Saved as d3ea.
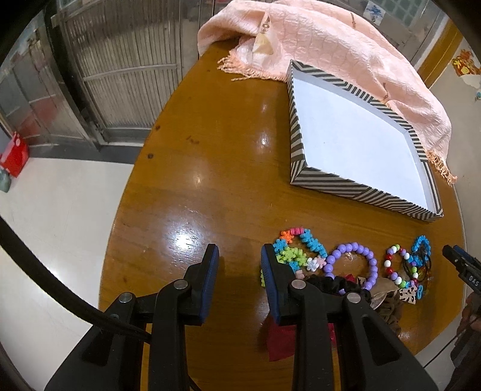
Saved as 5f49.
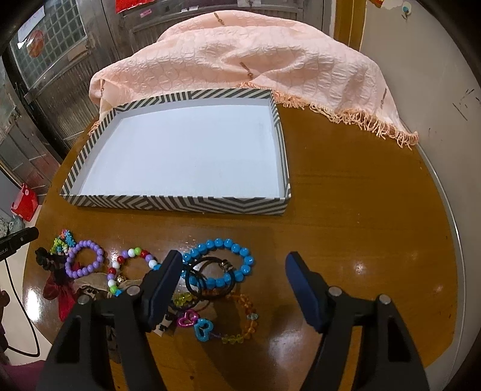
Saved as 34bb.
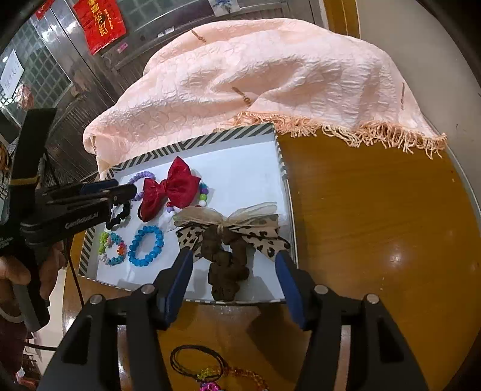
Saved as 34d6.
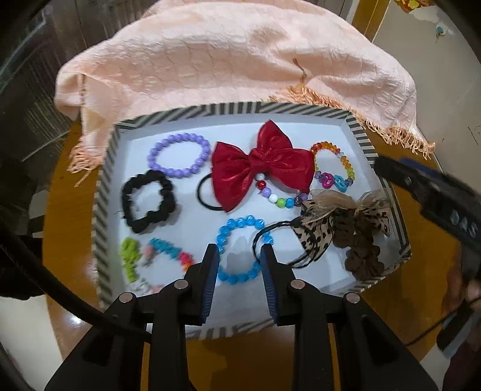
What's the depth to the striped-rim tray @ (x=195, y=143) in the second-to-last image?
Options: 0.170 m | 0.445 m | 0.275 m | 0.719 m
0.275 m
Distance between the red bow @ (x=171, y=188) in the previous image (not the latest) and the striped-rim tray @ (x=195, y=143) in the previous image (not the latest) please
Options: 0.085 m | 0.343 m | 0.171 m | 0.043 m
0.085 m
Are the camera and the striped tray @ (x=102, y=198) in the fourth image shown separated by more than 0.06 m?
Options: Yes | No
Yes
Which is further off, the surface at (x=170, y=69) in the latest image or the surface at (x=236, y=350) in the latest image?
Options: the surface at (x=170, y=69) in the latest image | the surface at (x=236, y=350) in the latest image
the surface at (x=170, y=69) in the latest image
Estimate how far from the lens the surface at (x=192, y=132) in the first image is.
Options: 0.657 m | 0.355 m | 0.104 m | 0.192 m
0.192 m
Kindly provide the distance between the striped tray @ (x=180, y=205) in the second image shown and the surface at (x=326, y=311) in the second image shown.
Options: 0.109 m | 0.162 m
0.162 m
